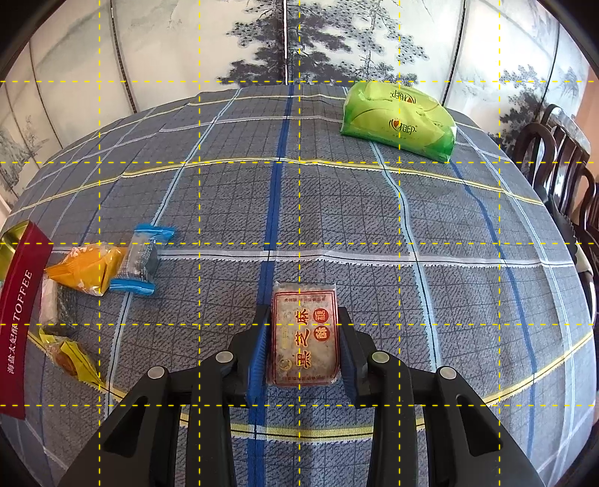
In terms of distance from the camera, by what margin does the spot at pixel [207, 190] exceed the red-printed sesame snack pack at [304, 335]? The spot at pixel [207, 190] sits 8cm further back.
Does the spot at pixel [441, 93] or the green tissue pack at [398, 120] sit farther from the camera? The farther one is the spot at pixel [441, 93].
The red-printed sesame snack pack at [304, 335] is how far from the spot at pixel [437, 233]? About 14cm, straight-line.
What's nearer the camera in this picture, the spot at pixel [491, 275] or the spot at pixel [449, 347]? Closer: the spot at pixel [449, 347]
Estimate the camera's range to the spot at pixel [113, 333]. Estimated at 11cm.
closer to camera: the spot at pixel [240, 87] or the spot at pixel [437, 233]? The nearer one is the spot at pixel [437, 233].
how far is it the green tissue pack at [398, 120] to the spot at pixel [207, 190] 21cm
